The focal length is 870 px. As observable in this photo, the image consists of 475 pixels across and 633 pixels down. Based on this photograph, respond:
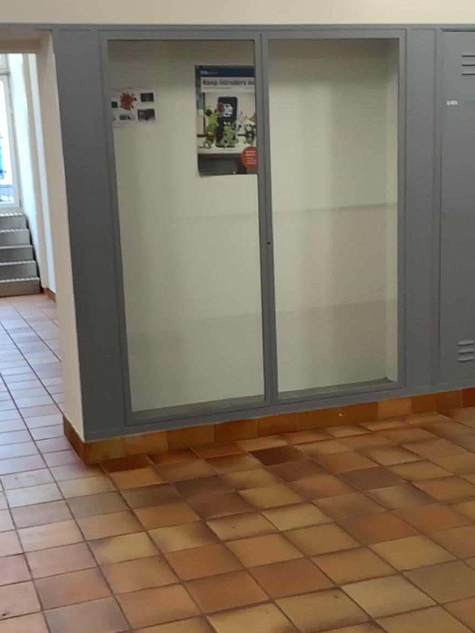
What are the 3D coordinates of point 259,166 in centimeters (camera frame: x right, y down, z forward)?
(12, -79, 459)

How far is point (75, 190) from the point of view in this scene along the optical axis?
14.1 feet

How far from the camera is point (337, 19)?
15.1 ft

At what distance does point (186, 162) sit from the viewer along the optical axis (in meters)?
4.87

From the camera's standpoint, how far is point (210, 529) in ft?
11.9

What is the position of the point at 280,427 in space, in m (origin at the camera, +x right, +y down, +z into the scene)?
(0.24, 0.62, 4.85)

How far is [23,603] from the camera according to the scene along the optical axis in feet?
9.87

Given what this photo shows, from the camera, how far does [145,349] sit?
4920 mm

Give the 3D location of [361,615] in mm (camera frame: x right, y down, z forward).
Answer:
(411, 990, 2885)

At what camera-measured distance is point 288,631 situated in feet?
9.19

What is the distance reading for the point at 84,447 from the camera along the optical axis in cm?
457

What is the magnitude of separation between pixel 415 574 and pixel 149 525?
114 cm

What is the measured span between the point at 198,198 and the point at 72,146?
913 mm

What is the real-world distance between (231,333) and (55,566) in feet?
6.57

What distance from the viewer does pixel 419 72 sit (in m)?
4.98
